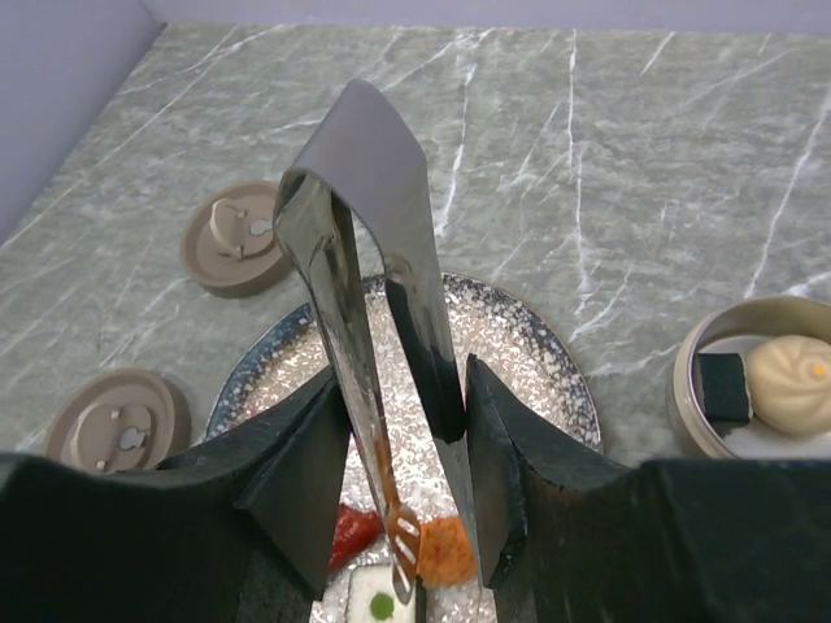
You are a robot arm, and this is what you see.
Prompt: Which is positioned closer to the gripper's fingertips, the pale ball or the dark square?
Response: dark square

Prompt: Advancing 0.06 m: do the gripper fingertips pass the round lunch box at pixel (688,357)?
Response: no

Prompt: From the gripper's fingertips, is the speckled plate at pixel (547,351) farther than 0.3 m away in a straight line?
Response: no

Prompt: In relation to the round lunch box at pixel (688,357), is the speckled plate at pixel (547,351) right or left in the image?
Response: left

